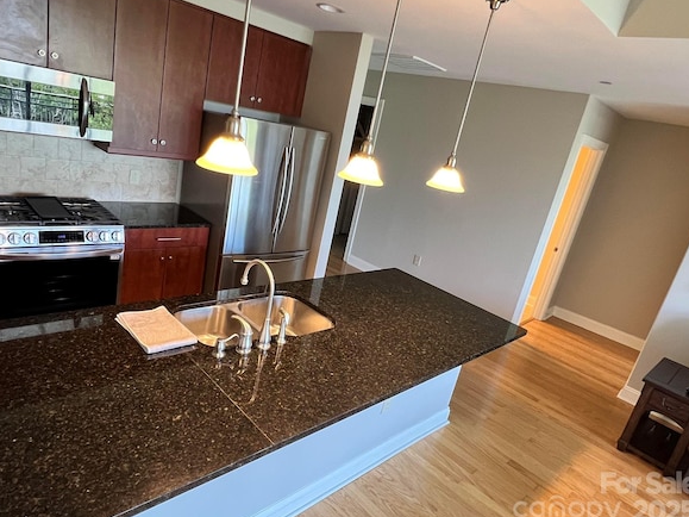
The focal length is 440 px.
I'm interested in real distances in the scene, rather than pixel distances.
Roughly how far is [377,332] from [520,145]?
9.79ft

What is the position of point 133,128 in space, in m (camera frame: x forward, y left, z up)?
(2.89, 1.38, 0.85)

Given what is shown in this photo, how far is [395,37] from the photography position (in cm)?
301

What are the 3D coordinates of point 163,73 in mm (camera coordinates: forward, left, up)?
(2900, 1186, 1212)

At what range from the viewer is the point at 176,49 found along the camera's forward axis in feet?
9.53

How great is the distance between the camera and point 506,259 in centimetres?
438

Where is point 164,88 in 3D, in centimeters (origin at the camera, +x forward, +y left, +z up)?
(294, 119, 113)

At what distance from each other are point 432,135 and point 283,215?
220 cm

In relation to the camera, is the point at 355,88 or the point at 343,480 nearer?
the point at 343,480

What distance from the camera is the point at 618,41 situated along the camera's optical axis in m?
2.07

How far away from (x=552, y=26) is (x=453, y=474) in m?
2.36

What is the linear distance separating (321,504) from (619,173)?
452 cm

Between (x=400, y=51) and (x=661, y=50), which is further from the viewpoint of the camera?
(x=400, y=51)

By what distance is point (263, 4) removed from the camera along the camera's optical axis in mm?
2949

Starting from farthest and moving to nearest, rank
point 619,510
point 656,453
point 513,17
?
point 656,453, point 619,510, point 513,17

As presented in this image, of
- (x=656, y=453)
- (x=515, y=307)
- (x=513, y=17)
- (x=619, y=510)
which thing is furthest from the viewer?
(x=515, y=307)

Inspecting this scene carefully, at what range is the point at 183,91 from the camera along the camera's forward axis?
9.93 ft

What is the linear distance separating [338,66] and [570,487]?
3.27 meters

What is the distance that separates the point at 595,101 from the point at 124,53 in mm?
3737

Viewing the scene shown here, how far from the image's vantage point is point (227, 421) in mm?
1328

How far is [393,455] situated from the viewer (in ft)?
8.44

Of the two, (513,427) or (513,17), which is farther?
(513,427)

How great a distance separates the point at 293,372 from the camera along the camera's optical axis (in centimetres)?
163
